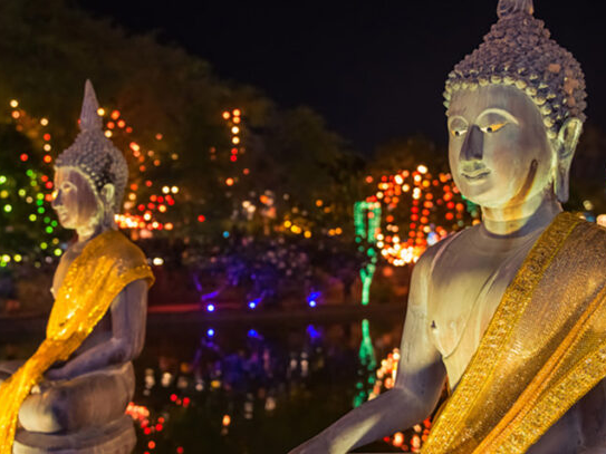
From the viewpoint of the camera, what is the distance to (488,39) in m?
2.58

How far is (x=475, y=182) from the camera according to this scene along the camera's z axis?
2.51 meters

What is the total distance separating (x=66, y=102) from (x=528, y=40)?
17898 mm

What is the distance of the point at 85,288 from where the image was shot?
4850 mm

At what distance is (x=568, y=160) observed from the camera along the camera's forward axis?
261 centimetres

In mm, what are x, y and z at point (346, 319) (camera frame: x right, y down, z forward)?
(946, 2016, 20566)

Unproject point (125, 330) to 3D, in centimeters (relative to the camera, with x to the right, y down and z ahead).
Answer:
(-90, 53, 479)

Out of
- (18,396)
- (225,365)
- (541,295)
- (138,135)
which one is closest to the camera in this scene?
(541,295)

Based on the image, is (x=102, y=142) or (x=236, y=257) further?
(x=236, y=257)

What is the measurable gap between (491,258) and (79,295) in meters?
2.83

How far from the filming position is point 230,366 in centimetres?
1345

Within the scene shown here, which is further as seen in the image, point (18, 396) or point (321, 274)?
point (321, 274)

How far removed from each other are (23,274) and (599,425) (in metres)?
18.8

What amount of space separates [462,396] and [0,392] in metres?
3.16

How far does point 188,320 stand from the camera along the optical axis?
61.9 feet

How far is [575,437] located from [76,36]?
19410 millimetres

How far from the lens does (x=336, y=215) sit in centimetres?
2874

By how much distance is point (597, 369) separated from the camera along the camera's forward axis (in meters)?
2.22

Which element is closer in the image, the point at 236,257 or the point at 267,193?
the point at 236,257

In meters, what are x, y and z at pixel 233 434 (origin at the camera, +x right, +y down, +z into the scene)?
(-0.67, 2.00, 9.08)

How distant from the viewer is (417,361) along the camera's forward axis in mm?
2722

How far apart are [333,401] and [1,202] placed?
1112 centimetres

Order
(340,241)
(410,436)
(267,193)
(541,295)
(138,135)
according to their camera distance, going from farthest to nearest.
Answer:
(267,193)
(340,241)
(138,135)
(410,436)
(541,295)
